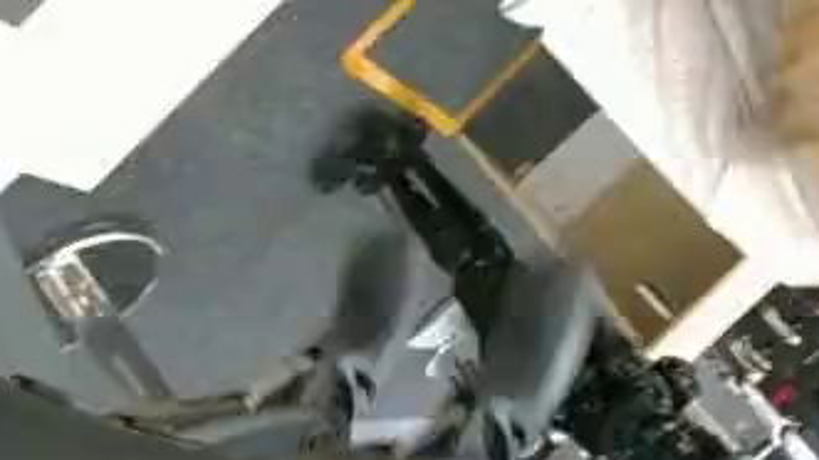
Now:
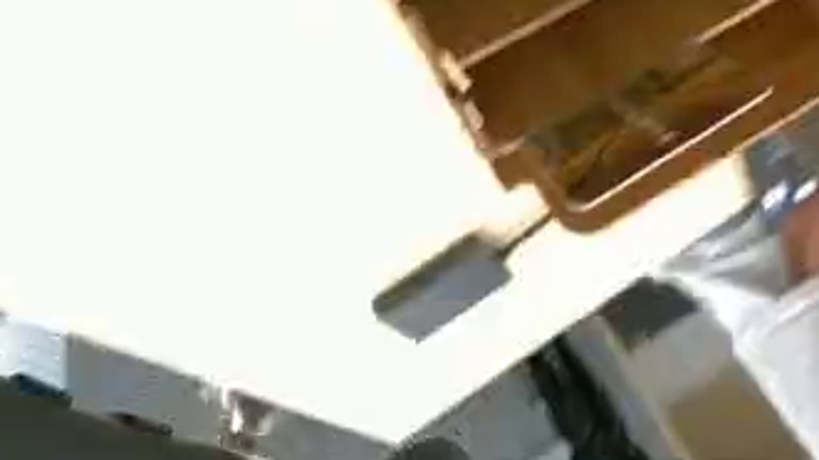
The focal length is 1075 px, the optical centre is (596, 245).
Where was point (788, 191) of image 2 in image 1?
out of view
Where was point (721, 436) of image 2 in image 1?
[616, 249]
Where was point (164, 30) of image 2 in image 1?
out of view
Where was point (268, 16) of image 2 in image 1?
out of view
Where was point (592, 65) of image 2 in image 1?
out of view
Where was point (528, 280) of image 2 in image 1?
out of view
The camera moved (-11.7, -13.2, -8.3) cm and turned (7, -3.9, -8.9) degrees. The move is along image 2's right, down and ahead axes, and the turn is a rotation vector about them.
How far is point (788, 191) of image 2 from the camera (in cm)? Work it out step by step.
Same point in image 1: out of view, so can't triangulate
Depth by eye ≈ 70.4 cm
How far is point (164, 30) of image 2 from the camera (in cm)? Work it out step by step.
Same point in image 1: out of view, so can't triangulate
Depth by eye ≈ 34.4 cm
